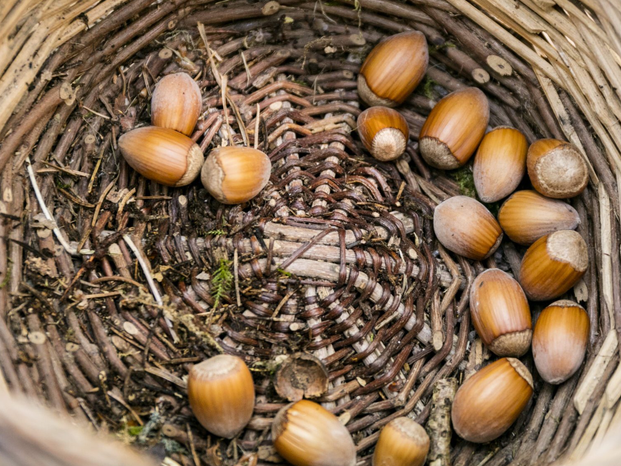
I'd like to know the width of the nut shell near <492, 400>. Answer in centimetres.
About 1.4 cm
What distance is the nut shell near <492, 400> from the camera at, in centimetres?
About 20.7 cm
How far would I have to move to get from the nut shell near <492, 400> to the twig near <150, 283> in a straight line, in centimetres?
About 8.3 cm
